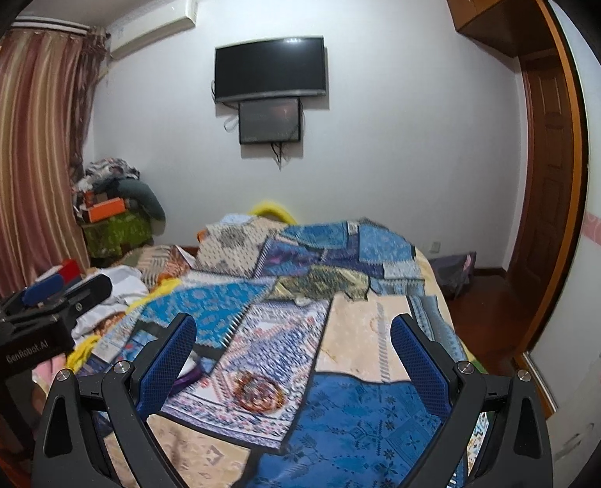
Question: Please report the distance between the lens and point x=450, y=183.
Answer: It's roughly 58.5 inches from the lens.

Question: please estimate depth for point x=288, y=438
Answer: I'd estimate 7.0 inches.

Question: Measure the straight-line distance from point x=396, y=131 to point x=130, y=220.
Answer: It's about 78.0 inches.

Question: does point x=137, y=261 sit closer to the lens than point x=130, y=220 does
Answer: Yes

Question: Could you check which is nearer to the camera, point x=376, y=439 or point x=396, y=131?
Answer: Point x=376, y=439, by the look of it.

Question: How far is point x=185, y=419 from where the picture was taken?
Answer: 7.7 inches or so.

